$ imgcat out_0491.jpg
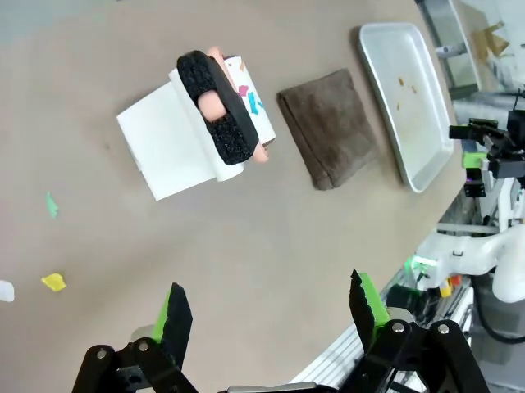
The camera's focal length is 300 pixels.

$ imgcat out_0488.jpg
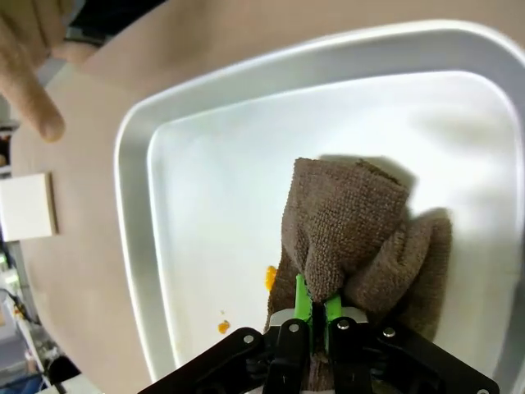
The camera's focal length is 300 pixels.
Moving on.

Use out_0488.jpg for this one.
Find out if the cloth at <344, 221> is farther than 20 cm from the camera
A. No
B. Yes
A.
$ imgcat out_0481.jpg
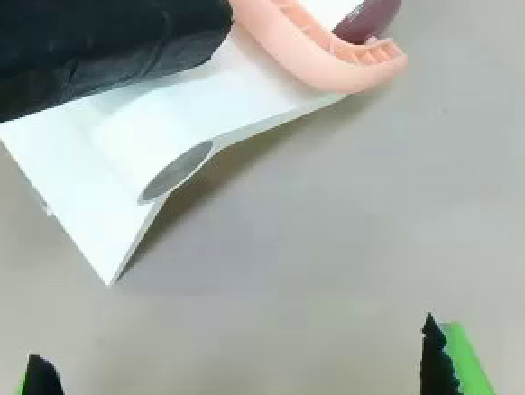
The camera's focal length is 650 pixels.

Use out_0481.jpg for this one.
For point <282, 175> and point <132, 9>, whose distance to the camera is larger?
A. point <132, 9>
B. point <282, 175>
B.
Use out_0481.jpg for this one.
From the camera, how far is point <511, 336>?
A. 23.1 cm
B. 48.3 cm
A.
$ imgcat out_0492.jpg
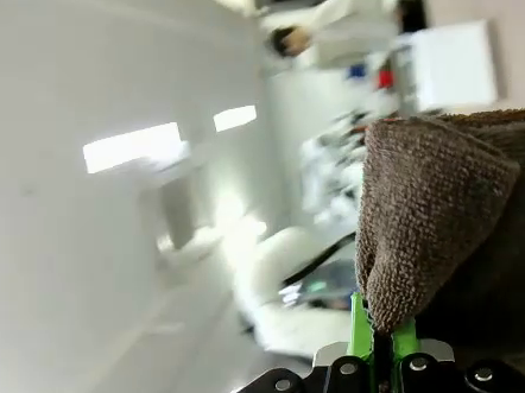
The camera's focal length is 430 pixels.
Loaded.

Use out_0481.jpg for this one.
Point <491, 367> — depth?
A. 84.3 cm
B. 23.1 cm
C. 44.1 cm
B.
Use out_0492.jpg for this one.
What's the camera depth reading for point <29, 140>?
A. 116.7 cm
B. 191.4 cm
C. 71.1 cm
B.
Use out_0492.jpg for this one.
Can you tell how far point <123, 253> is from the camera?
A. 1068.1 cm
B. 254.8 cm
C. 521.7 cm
B.
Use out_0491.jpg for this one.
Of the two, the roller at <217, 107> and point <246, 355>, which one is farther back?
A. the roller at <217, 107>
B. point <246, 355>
B.
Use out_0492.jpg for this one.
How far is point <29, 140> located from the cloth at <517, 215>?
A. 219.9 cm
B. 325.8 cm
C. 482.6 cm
A.
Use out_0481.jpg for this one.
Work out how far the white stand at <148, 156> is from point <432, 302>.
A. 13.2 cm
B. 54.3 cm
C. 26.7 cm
A.
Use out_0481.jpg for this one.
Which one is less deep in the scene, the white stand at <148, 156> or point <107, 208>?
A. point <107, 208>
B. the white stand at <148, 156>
B.
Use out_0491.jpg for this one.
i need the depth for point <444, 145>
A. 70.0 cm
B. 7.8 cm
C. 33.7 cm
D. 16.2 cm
A.
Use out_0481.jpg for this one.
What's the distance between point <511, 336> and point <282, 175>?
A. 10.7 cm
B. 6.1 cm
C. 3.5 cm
A.
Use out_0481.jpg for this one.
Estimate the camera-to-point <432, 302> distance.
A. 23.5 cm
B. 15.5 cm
A.
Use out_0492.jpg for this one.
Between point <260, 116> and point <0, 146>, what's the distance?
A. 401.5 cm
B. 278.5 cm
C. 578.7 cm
A.
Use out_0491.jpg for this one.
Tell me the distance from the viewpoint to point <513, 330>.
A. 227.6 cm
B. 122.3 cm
A.
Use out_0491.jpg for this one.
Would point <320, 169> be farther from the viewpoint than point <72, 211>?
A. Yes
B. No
A.
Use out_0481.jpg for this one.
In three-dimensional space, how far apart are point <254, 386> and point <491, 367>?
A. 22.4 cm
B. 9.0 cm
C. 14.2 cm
B.
